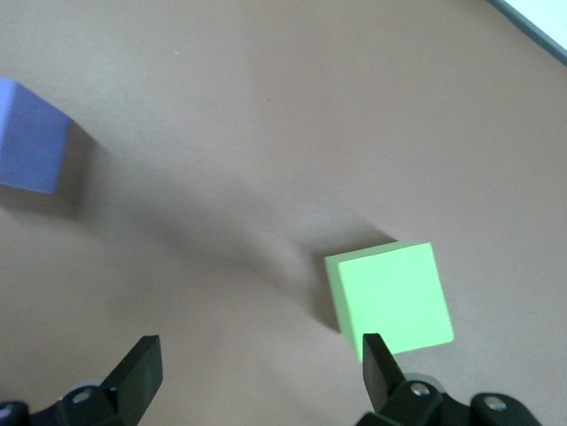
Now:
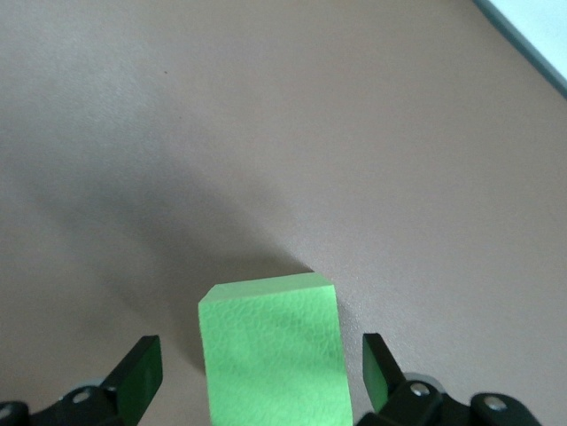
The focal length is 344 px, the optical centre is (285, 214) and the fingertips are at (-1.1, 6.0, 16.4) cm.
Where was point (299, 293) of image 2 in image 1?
[404, 250]
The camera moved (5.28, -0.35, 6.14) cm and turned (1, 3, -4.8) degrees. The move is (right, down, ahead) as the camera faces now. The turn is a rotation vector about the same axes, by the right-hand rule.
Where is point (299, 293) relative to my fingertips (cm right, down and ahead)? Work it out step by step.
In image 1: (404, 250)
Lens distortion: small
Corrected for the turn = (404, 250) rotated by (-1, -3, 4.8) degrees = (381, 264)
Parallax in x = 381 - 299 = 82 px
Pixels from centre = 381 - 285 = 96 px
Depth = (focal length × move right - pixels from centre × move ahead) / parallax = (344 × 5.28 - 96 × 6.14) / 82 = (1816.32 - 589.44) / 82 = 1226.88 / 82 = 15.0 cm
Right of the camera = (x - centre x) × depth / focal length = (299 - 285) × 15.0 / 344 = 0.6 cm
Down from the camera = (y - centre y) × depth / focal length = (293 - 214) × 15.0 / 344 = 3.4 cm
From the fingertips = (right, down, depth) - fingertips = (0.6, 3.4, 15.0) - (-1.1, 6.0, 16.4) = (1.7, -2.6, -1.4) cm
Between the fingers? no
